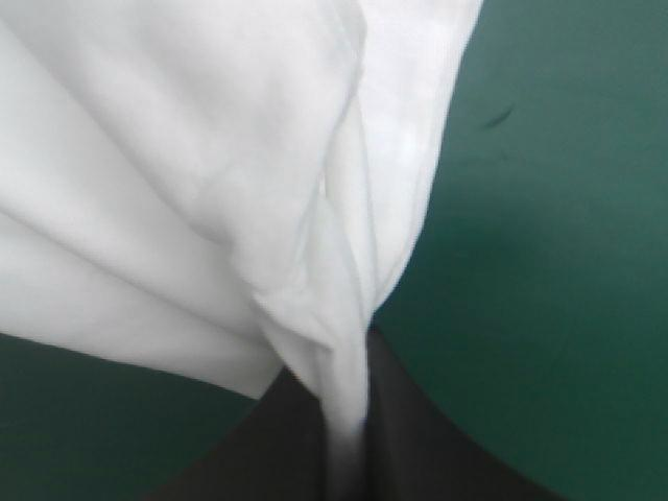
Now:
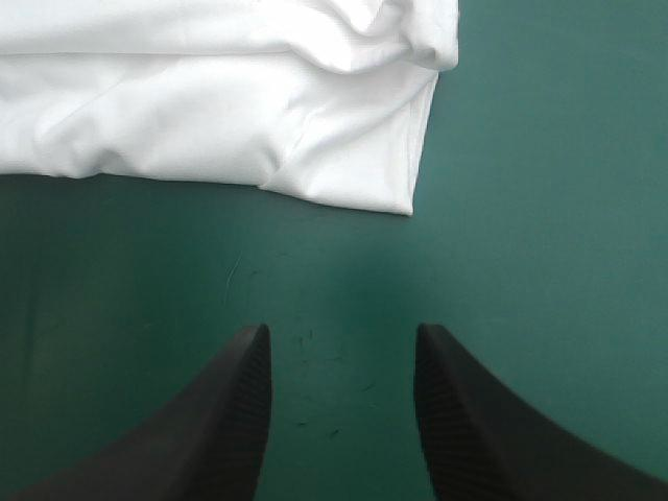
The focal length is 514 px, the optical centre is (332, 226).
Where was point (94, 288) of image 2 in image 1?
out of view
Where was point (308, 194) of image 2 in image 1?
out of view
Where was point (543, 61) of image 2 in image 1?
out of view
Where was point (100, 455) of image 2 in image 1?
on the gripper
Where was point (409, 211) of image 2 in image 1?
out of view
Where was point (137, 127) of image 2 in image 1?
out of view
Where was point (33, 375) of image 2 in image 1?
out of view
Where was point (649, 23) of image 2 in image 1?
out of view
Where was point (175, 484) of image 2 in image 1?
on the gripper
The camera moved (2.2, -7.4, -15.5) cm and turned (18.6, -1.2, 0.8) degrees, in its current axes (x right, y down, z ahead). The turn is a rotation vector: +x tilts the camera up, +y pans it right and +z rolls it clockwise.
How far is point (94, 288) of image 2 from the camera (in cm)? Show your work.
Match in image 1: out of view, so can't triangulate
Estimated depth ≈ 30.5 cm
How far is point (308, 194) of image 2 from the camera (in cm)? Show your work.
Match in image 1: out of view, so can't triangulate
Estimated depth ≈ 29.1 cm
